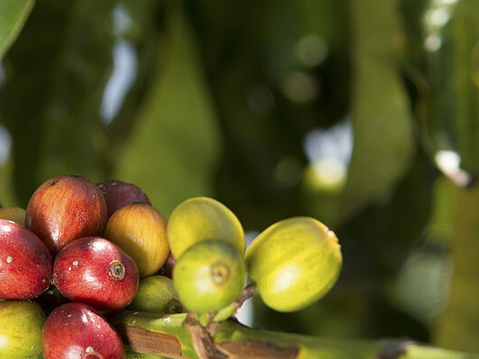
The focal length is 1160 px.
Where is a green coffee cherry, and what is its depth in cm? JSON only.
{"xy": [294, 263], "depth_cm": 17.6}
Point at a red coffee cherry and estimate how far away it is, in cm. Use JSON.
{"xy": [4, 259], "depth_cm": 17.5}
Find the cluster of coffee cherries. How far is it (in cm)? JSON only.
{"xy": [9, 295], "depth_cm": 18.0}
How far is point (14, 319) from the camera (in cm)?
17.8
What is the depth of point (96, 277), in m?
0.175
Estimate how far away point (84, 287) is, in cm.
17.6
